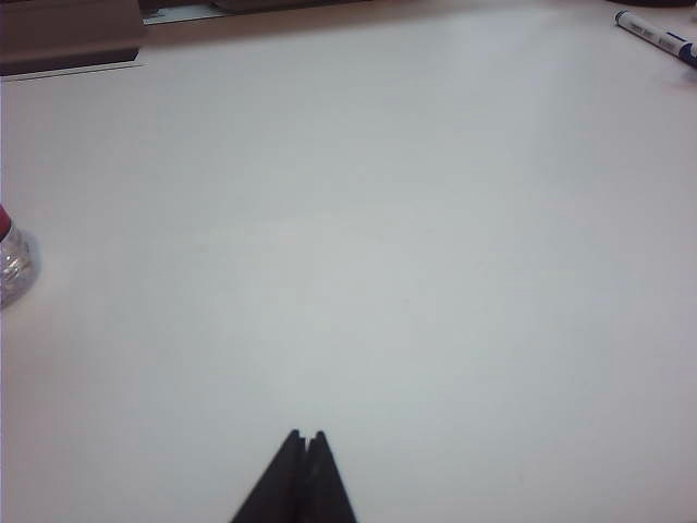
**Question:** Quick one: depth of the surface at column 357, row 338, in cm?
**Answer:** 25.7

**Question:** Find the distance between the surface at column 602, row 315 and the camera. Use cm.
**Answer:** 26.0

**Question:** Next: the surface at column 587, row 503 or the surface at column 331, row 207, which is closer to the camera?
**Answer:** surface at column 587, row 503

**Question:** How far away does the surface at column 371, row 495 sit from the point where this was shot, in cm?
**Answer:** 19.8

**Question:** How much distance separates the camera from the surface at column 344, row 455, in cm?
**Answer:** 21.1

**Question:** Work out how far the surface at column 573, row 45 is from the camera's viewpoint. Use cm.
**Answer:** 53.9

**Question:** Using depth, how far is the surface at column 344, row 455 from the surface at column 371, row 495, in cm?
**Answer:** 2.0

